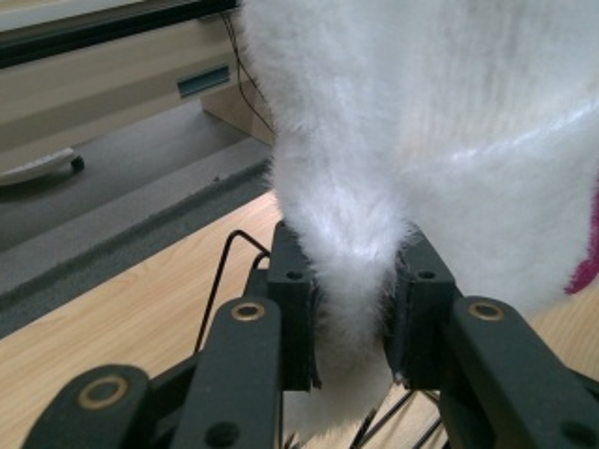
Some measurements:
Could you estimate how far the spot at column 326, row 189 is from the camera?
Answer: 9.0 cm
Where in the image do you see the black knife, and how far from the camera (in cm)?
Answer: I can't answer that: there isn't a black knife in the photo.
